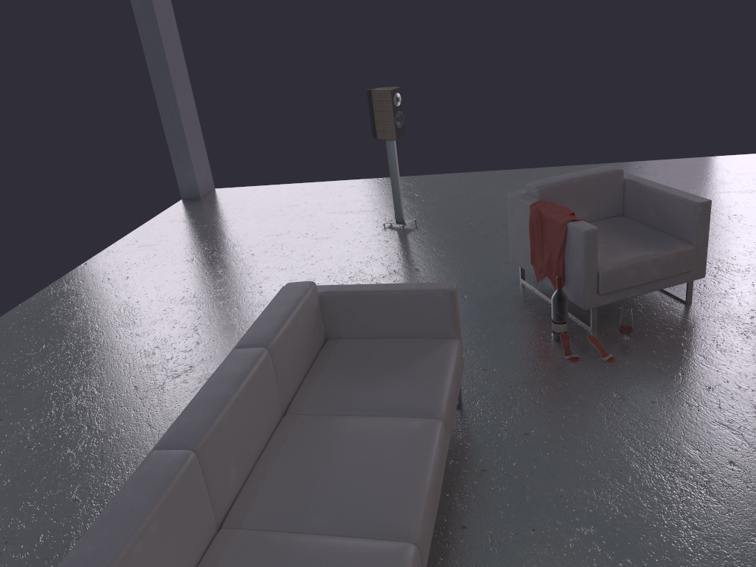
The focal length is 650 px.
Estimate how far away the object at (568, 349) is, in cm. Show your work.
Edge pixels: (561, 333), (575, 363)
Real span: about 20.3 cm
Span in the image = sqrt((575 - 561)^2 + (363 - 333)^2) = 33 px
Distance from the camera = focal length * real span / span in the image = 650 * 20.3 / 33 = 399.8 cm
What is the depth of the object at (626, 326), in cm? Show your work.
Edge pixels: (625, 306), (625, 342)
Real span: about 22.5 cm
Span in the image = 342 - 306 = 36 px
Distance from the camera = focal length * real span / span in the image = 650 * 22.5 / 36 = 406.2 cm
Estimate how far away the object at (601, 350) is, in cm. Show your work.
Edge pixels: (588, 335), (613, 363)
Real span: about 23.0 cm
Span in the image = sqrt((613 - 588)^2 + (363 - 335)^2) = 38 px
Distance from the camera = focal length * real span / span in the image = 650 * 23.0 / 38 = 393.4 cm
